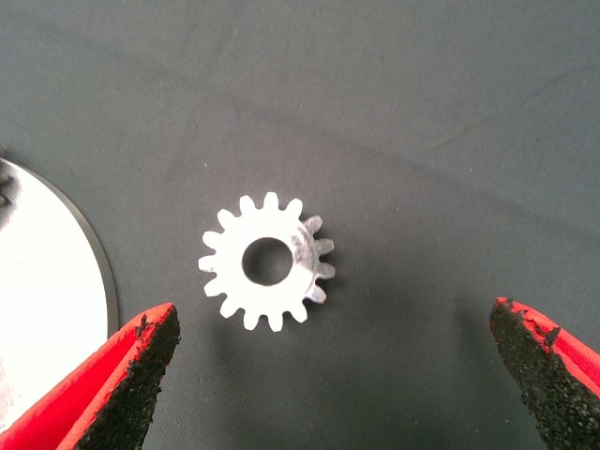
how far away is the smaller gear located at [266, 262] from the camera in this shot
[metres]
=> 0.136 m, roughly.
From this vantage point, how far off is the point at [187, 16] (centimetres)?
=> The depth is 14.4 cm.
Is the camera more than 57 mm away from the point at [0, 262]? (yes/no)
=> yes
